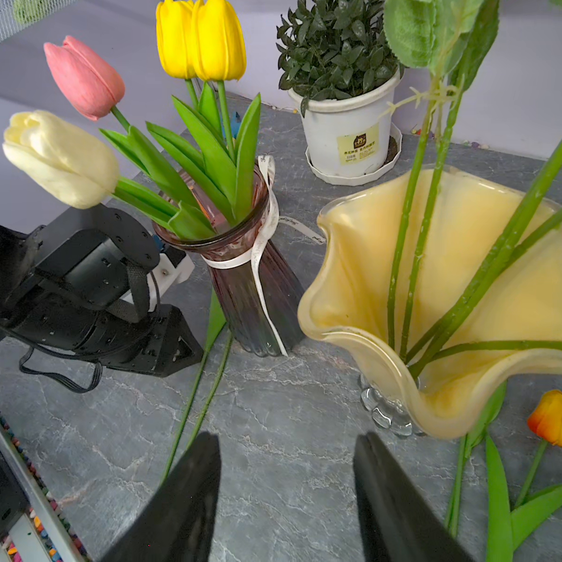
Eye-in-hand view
Question: If I exchange the positions of the yellow vase located at (539, 303) and the pink tulip located at (89, 80), which way does the pink tulip located at (89, 80) travel in this photo, right or left?
Answer: Right.

Question: If a person has spotted the potted plant located at (339, 65), is looking rightward in the picture the right advice for finding the yellow vase located at (539, 303)?
Answer: Yes.

Question: In a y-up frame laid over the photo, is the y component of the offset vector from the orange tulip located at (551, 422) toward the potted plant located at (339, 65) negative or positive?
Answer: Positive.

Question: If the potted plant located at (339, 65) slides left in the image, does the sideways gap between it and the orange tulip located at (551, 422) get smaller?
Answer: No.

Question: Is it correct to say that the yellow vase located at (539, 303) sits nearer to the camera than the orange tulip located at (551, 422)?
Answer: Yes.

Question: Between the orange tulip located at (551, 422) and the pink tulip located at (89, 80), which has the larger pixel column number, counting from the image's left edge: the orange tulip located at (551, 422) or the pink tulip located at (89, 80)?
Answer: The orange tulip.

